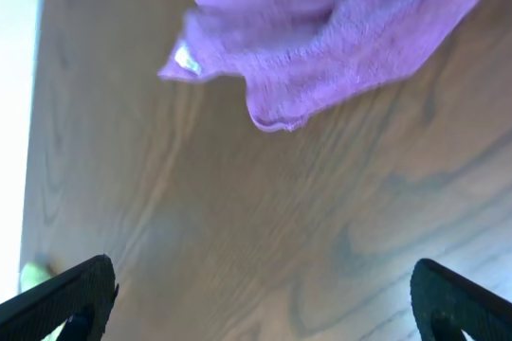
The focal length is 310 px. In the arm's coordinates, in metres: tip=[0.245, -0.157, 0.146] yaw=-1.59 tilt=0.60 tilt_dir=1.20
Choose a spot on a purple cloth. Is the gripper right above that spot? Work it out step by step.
Purple cloth: pixel (314, 50)
Where the gripper would land: (378, 175)
Error right in the image ≈ -0.031 m
Error up in the image ≈ 0.081 m
Image right, in the arm's axes = (cos(yaw), sin(yaw)) = (cos(-1.59), sin(-1.59)) = (-0.019, -1.000)
Image up, in the arm's axes = (-sin(yaw), cos(yaw)) = (1.000, -0.019)
Move = error right · image right + error up · image up = -0.031 · (-0.019, -1.000) + 0.081 · (1.000, -0.019) = (0.082, 0.029) m
Goal = tip + move = (0.245, -0.157) + (0.082, 0.029) = (0.327, -0.128) m
Distance to move = √(0.082² + 0.029²) = 0.087 m
Lined up (within 0.02 m)? 0.087 ≥ 0.02, so no
